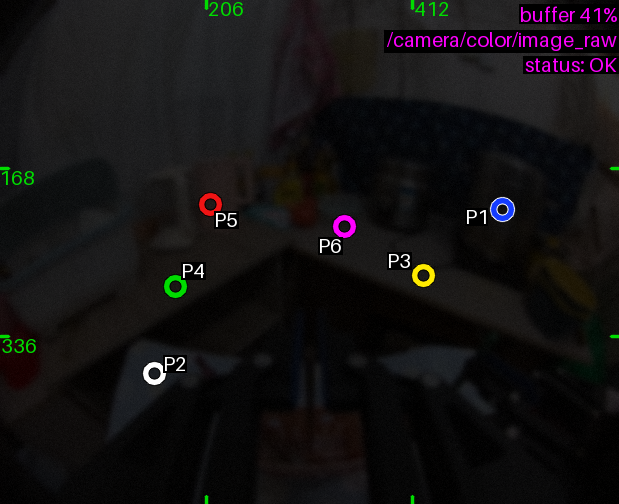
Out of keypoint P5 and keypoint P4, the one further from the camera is keypoint P5.
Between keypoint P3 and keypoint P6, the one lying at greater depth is keypoint P6.
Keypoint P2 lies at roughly 13 in from the camera.
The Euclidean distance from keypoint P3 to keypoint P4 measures 25 in.
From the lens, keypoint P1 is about 19 in away.
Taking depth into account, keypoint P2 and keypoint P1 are 35 in apart.
